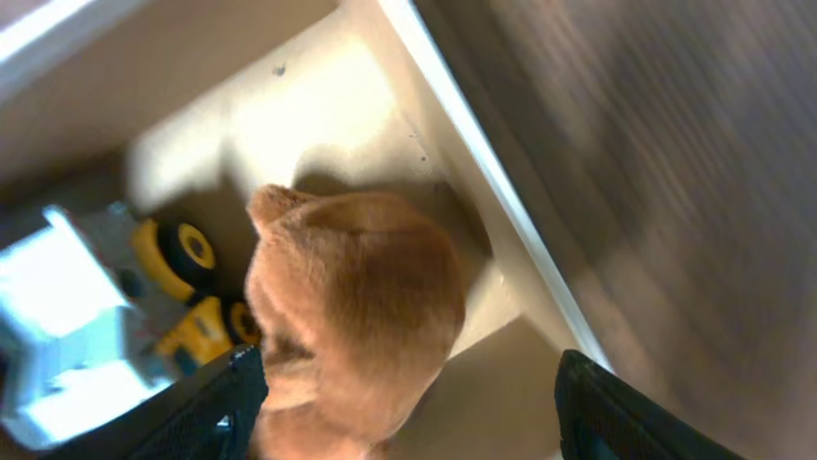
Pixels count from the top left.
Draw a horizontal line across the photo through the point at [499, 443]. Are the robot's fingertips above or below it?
above
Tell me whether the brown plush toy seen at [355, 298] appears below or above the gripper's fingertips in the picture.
above
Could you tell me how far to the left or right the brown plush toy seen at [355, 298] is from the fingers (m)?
left by 0.016m
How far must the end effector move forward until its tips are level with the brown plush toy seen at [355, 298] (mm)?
43mm
